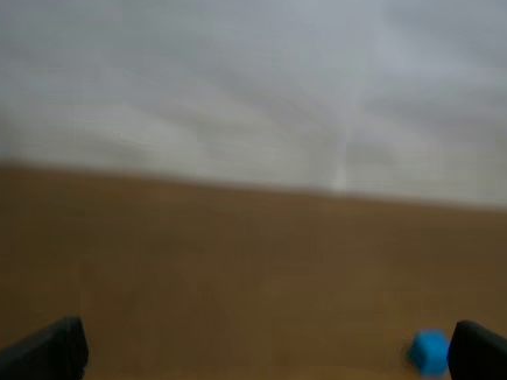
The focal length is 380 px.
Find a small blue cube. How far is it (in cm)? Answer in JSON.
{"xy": [428, 352], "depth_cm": 33.6}
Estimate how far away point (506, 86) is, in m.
0.636
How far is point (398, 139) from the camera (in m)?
0.656
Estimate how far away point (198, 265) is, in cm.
43.3
